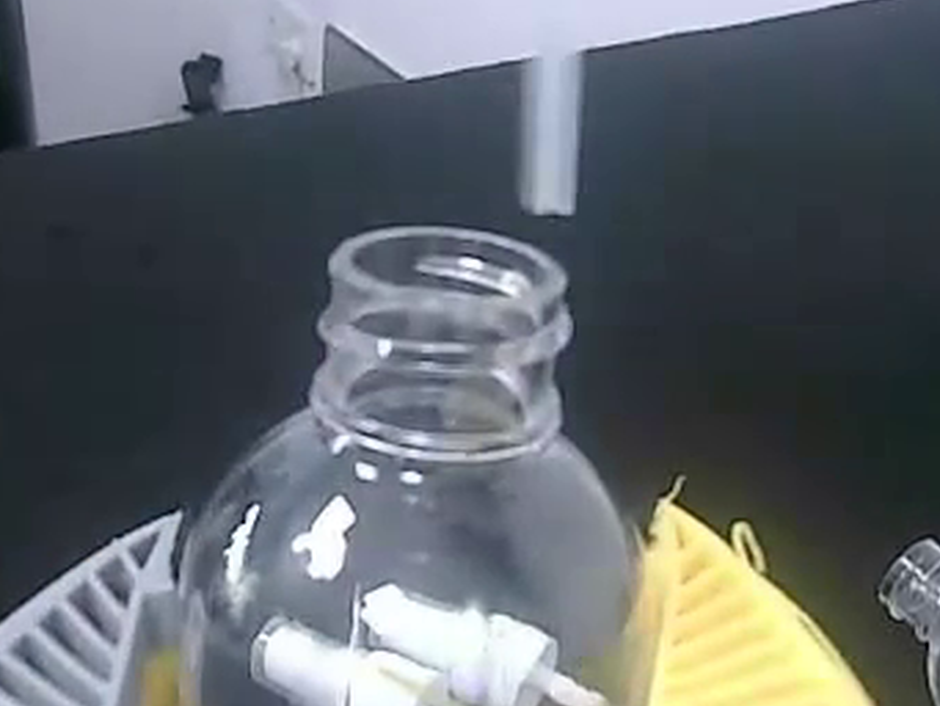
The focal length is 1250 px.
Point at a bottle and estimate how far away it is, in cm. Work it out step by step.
Location: (409, 550)
Endpoints: (182, 628), (637, 634)
Size in the image = sqrt((637 - 182)^2 + (634 - 628)^2) = 455 px
True size ≈ 3.9 cm
Distance from the camera = focal length * true size / size in the image = 1250 * 3.9 / 455 = 10.7 cm
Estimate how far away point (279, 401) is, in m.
0.38
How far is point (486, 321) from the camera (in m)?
0.10
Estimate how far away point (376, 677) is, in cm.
9.9
